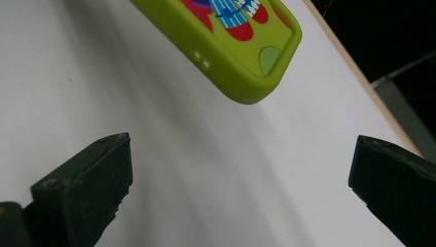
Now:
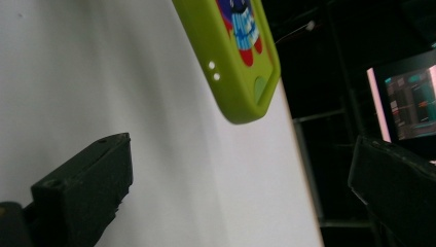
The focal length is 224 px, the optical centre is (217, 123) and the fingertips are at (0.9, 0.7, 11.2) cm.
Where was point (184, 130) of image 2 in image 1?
[228, 127]
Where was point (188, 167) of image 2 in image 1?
[241, 162]
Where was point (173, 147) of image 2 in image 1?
[218, 146]
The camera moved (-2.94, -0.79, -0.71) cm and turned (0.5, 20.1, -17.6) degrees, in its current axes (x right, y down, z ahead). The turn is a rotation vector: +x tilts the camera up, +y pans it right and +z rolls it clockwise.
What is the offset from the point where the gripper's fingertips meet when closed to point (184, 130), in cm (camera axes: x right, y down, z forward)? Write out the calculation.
In image 1: (228, 127)
Lens distortion: small
Without the rotation = (228, 127) rotated by (-0.5, -20.1, 17.6) degrees = (146, 120)
Shift in x = 146 - 184 = -38 px
Pixels from centre = 146 - 217 = -71 px
Depth = (focal length * move right - pixels from centre * move ahead) / shift = (224 * (-2.94) - (-71) * (-0.71)) / (-38) = (-658.56 - 50.41) / (-38) = -708.97 / (-38) = 18.7 cm
Right of the camera = (x - centre x) * depth / focal length = (184 - 217) * 18.7 / 224 = -2.8 cm
Down from the camera = (y - centre y) * depth / focal length = (130 - 123) * 18.7 / 224 = 0.6 cm
From the fingertips = (right, down, depth) - fingertips = (-2.8, 0.6, 18.7) - (0.9, 0.7, 11.2) = (-3.7, -0.1, 7.5) cm
Between the fingers? no
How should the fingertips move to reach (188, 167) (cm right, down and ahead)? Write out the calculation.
In image 1: (241, 162)
Lens distortion: small
Without the rotation = (241, 162) rotated by (-0.5, -20.1, 17.6) degrees = (148, 159)
Shift in x = 148 - 188 = -40 px
Pixels from centre = 148 - 217 = -69 px
Depth = (focal length * move right - pixels from centre * move ahead) / shift = (224 * (-2.94) - (-69) * (-0.71)) / (-40) = (-658.56 - 48.99) / (-40) = -707.55 / (-40) = 17.7 cm
Right of the camera = (x - centre x) * depth / focal length = (188 - 217) * 17.7 / 224 = -2.3 cm
Down from the camera = (y - centre y) * depth / focal length = (167 - 123) * 17.7 / 224 = 3.5 cm
From the fingertips = (right, down, depth) - fingertips = (-2.3, 3.5, 17.7) - (0.9, 0.7, 11.2) = (-3.2, 2.8, 6.5) cm
Between the fingers? no
